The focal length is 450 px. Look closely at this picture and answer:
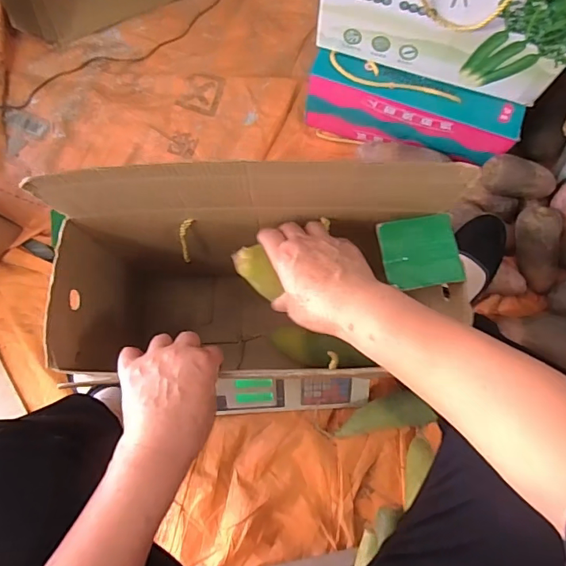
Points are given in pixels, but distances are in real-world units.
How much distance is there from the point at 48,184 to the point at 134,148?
0.54 meters

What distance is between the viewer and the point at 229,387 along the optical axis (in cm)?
69.9

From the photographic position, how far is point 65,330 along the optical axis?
0.42 meters

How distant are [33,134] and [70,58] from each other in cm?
18.2

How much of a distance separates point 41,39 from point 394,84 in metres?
0.69

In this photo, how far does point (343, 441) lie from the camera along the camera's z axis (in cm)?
71.9

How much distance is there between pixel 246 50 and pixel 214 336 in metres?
0.58

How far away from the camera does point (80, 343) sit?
0.45m

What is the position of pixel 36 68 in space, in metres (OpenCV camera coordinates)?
(-0.483, -0.421, 0.886)

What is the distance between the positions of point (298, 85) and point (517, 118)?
1.270 ft

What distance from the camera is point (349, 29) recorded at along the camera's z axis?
26.67 inches

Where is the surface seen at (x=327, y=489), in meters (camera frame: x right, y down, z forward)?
(0.070, 0.325, 0.707)

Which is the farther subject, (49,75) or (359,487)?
(49,75)

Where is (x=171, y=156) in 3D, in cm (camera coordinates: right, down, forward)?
(-20.7, -23.3, 83.6)

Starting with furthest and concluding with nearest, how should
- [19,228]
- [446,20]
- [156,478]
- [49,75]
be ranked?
[49,75]
[19,228]
[446,20]
[156,478]

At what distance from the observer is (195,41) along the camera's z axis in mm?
892

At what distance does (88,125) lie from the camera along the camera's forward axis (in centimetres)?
85.4

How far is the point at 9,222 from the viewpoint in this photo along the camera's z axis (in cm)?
77.0

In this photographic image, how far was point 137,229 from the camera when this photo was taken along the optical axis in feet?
1.51

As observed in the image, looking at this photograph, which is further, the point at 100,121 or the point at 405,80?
the point at 100,121

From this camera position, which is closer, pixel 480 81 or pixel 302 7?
pixel 480 81

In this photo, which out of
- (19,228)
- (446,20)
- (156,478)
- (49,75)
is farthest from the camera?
(49,75)

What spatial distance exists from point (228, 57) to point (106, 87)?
242 millimetres
